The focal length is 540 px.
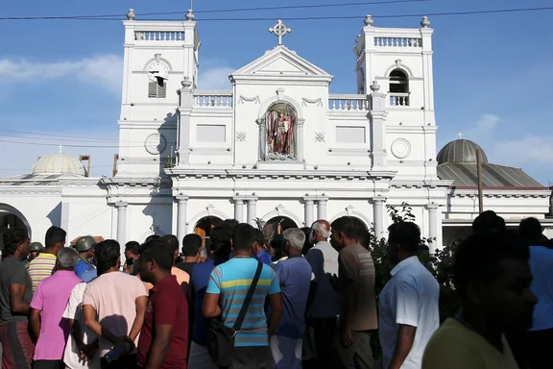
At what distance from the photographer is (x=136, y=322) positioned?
5.11 metres

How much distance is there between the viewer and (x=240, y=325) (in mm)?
4805

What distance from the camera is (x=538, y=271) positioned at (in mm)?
5479

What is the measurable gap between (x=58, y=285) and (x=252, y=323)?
221 centimetres

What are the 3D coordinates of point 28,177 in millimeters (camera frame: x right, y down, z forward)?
(-17595, -510, 38273)

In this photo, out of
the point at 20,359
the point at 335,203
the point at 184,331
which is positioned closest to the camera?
the point at 184,331

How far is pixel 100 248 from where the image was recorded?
5436 mm

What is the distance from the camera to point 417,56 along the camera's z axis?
3024cm

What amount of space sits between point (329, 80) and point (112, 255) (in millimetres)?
23110

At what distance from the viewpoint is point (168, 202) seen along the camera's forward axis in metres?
27.7

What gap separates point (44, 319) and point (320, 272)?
3.01 metres

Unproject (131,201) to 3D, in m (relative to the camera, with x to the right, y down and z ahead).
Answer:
(-7.46, 0.86, 27.72)

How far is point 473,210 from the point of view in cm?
3208

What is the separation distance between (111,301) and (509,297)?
408cm

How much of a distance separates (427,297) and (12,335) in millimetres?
4440

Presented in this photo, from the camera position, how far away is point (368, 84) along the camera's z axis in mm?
30033

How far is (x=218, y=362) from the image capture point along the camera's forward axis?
4.65 m

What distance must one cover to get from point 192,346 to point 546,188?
31.8 m

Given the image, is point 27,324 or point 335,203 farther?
point 335,203

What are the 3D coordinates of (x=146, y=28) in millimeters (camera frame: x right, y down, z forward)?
(-7096, -8493, 29857)

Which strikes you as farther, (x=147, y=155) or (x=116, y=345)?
(x=147, y=155)

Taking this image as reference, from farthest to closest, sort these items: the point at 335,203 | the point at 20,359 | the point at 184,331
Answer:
the point at 335,203
the point at 20,359
the point at 184,331
